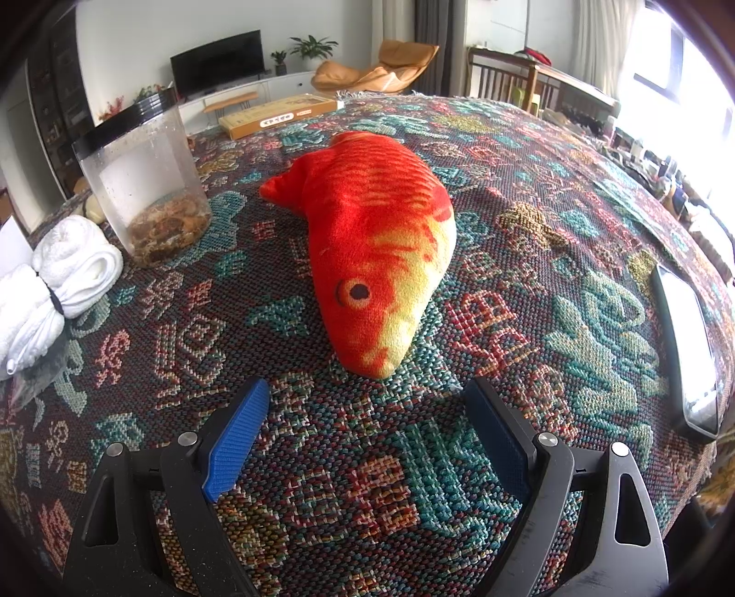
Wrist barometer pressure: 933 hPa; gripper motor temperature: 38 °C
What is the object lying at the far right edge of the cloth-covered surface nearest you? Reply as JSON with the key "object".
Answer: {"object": "smartphone"}
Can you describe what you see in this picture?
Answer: An open gripper faces a red and yellow plush fish on a patterned cloth, with a jar, a white cable bundle and a phone nearby, and a living room with a TV and a tan lounge chair behind.
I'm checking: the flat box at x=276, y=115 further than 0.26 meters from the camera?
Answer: yep
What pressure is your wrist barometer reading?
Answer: 933 hPa
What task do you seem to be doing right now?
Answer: Reaching to grasp a toy
